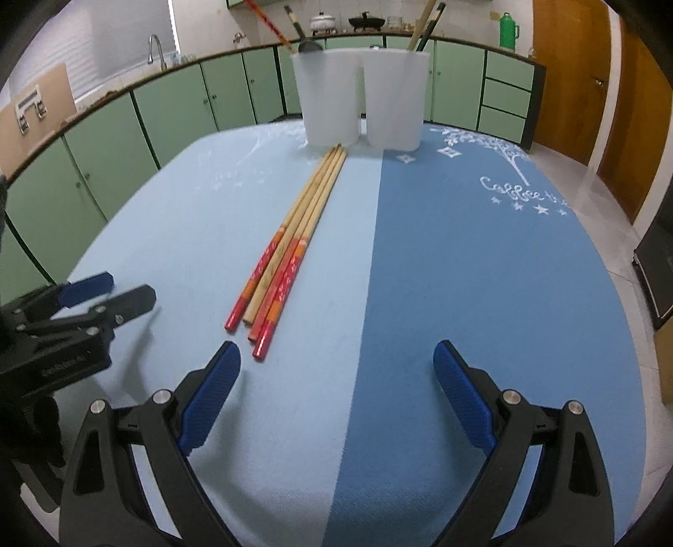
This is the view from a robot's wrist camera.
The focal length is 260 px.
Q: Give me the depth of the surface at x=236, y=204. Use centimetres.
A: 22.3
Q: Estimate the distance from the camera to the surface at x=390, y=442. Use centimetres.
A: 9.6
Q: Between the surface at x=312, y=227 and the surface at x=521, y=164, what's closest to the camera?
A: surface at x=312, y=227
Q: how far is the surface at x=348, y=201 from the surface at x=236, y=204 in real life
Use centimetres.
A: 10.5
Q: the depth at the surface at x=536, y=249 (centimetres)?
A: 16.1
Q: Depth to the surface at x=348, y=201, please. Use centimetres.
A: 20.8
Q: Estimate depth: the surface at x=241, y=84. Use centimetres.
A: 140.9
